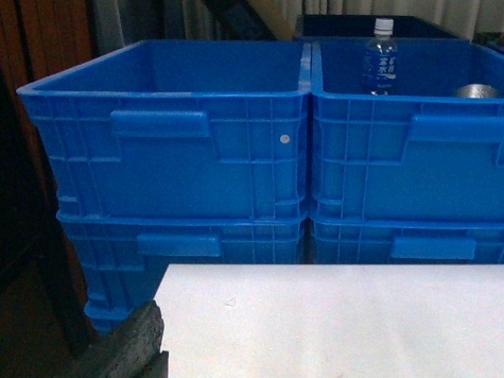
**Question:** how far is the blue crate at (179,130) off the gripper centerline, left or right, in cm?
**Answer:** That's 13.7 cm to the left.

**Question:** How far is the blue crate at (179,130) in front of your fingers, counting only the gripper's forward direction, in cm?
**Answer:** The blue crate at (179,130): 35.9 cm.

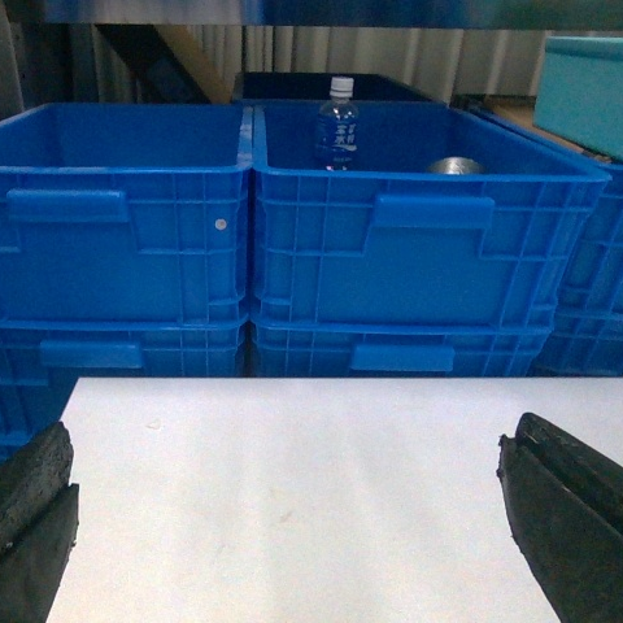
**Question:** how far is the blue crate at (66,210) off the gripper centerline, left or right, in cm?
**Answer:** That's 15.9 cm to the left.

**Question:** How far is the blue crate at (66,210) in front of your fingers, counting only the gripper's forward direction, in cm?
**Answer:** The blue crate at (66,210): 36.0 cm.

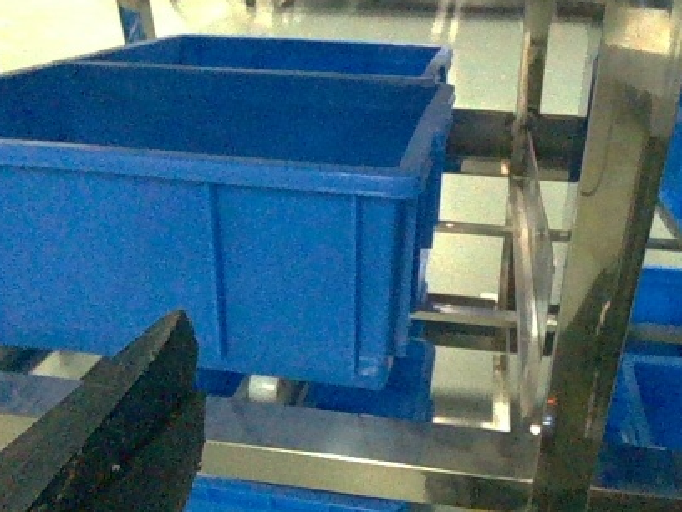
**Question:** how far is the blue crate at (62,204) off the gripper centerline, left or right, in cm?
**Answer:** That's 25.4 cm to the left.

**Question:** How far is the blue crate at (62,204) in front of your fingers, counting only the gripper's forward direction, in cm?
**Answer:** The blue crate at (62,204): 31.9 cm.

